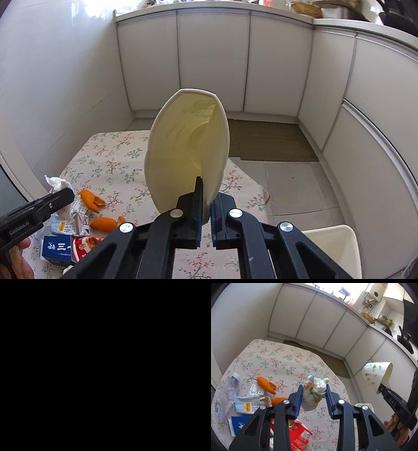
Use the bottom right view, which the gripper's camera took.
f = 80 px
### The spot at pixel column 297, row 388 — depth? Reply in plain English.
The depth is 30.3 cm.

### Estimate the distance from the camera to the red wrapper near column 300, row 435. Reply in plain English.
14.2 cm.

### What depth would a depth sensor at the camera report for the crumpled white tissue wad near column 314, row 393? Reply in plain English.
Roughly 10.0 cm.

